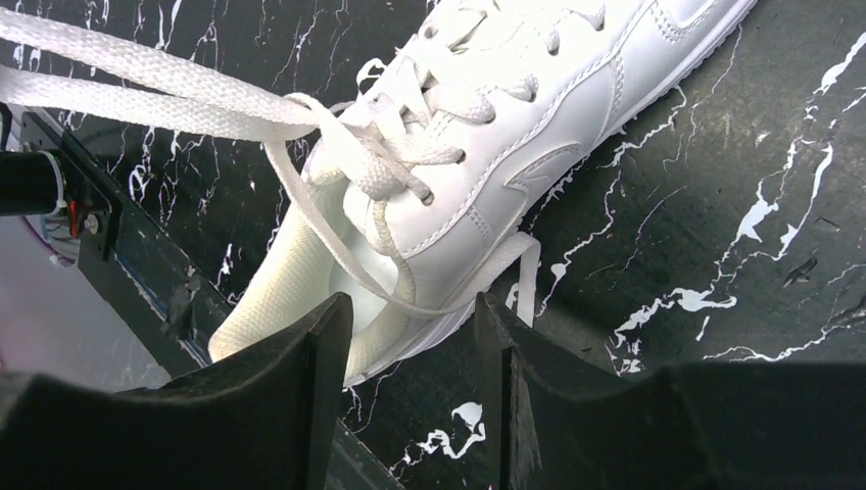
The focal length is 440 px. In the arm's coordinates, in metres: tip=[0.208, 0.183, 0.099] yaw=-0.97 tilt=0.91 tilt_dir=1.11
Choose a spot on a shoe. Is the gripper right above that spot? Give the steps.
Shoe: pixel (518, 79)
Spot straight below the gripper: (410, 301)
Offset right in the picture ≈ 0.037 m
Offset up in the picture ≈ 0.067 m
Picture right, in the arm's axes = (cos(yaw), sin(yaw)) = (cos(-0.97), sin(-0.97)) = (0.565, -0.825)
Picture up, in the arm's axes = (-sin(yaw), cos(yaw)) = (0.825, 0.565)
Move = offset right × picture right + offset up × picture up = 0.037 × (0.565, -0.825) + 0.067 × (0.825, 0.565) = (0.076, 0.007) m
Goal = tip + move = (0.208, 0.183) + (0.076, 0.007) = (0.284, 0.190) m
Distance to move = √(0.076² + 0.007²) = 0.076 m
Lined up (within 0.02 m)? 0.076 ≥ 0.02, so no
